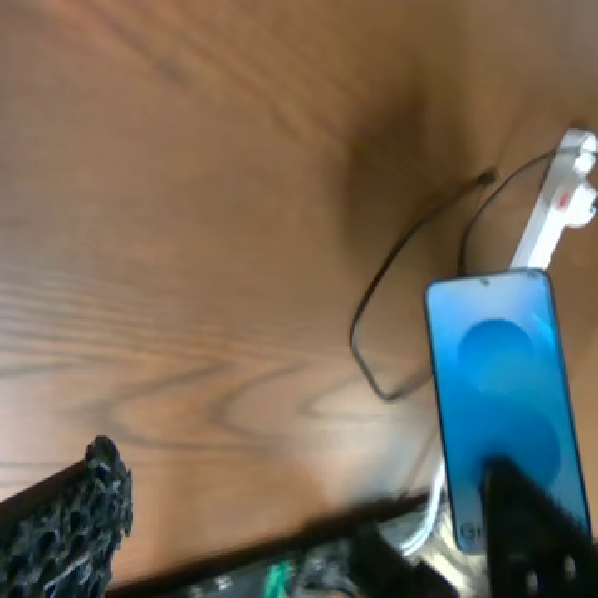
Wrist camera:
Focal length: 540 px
the phone L-R distance from jaws (centimetres; positive means right) = 7.4
fingers to the phone forward along the tool axis (centimetres) = 17.3
